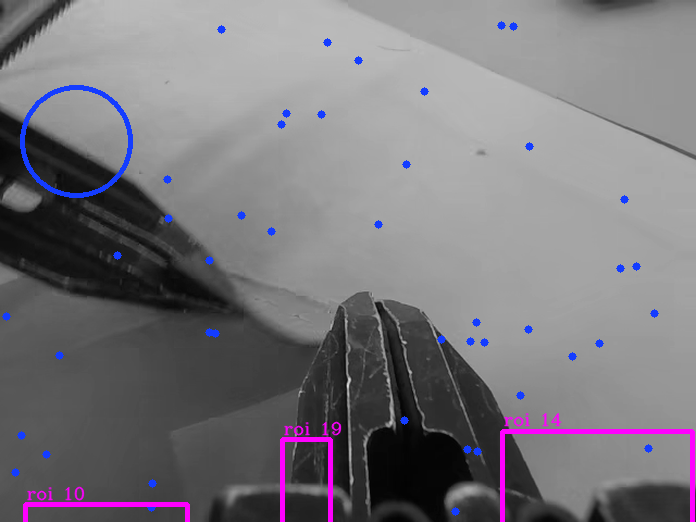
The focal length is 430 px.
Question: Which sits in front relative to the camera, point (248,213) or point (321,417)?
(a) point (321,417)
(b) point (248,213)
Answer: a

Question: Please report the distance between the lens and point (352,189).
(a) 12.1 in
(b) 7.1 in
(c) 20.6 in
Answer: b

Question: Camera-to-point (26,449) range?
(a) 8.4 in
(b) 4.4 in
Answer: b

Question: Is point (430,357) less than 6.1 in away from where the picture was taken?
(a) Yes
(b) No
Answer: a

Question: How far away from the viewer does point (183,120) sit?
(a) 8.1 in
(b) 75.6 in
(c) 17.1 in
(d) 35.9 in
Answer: a

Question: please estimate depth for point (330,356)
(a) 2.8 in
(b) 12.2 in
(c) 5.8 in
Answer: a

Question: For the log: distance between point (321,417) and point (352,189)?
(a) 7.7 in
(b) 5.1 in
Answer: b

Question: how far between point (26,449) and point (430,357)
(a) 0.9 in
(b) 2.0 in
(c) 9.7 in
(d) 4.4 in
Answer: d

